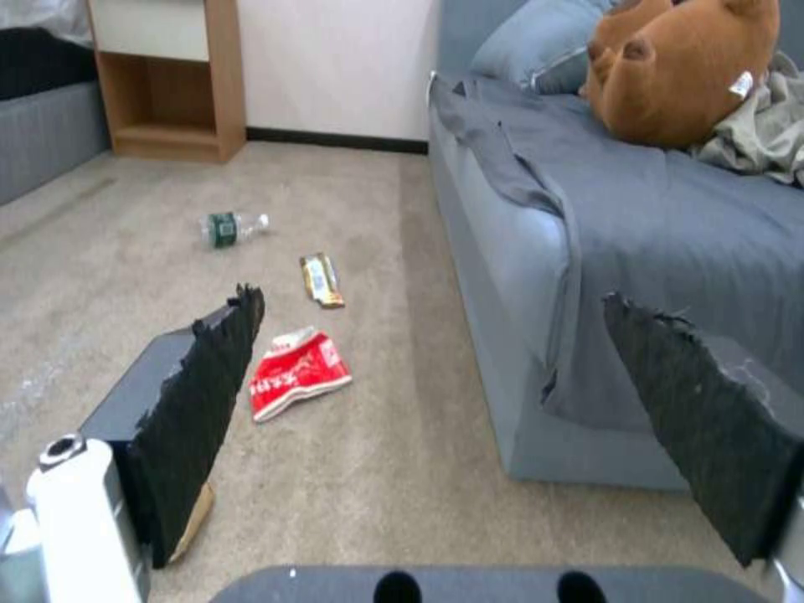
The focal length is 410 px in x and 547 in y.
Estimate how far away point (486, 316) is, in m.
0.674
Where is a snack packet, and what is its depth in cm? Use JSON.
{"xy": [298, 373], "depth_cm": 68.2}
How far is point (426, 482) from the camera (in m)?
0.569
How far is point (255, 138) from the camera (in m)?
1.817
